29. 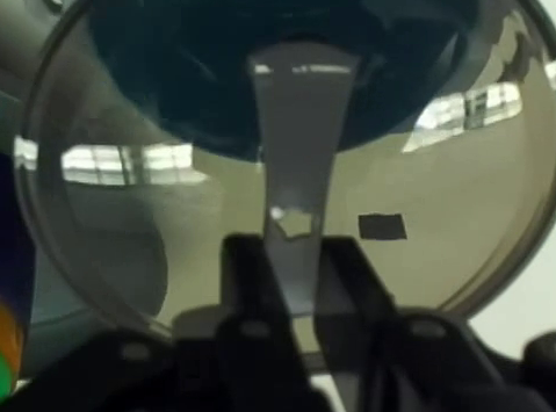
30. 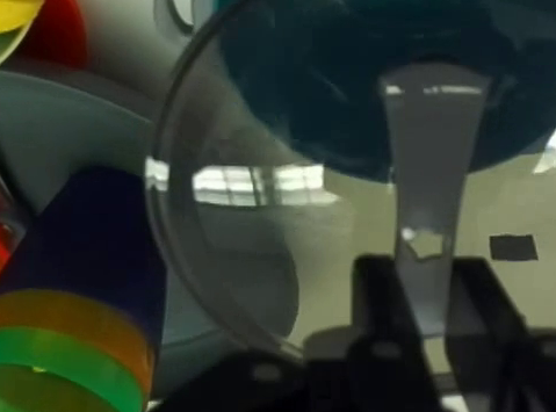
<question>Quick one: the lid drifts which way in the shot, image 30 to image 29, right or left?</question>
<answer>Left</answer>
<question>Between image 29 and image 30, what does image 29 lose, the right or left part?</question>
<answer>Left</answer>
